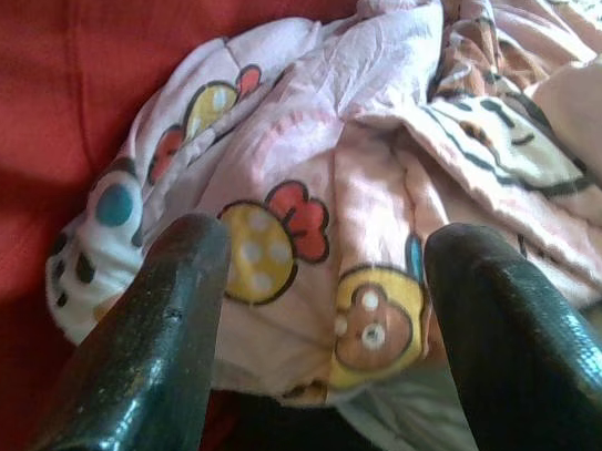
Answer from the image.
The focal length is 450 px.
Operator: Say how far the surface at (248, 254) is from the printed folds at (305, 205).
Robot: 5 cm.
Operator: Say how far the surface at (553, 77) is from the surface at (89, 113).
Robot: 37 cm.
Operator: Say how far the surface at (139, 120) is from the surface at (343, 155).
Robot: 15 cm.
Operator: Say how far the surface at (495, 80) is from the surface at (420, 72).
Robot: 10 cm.
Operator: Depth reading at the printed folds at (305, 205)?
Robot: 30 cm.
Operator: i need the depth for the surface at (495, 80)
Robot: 47 cm.
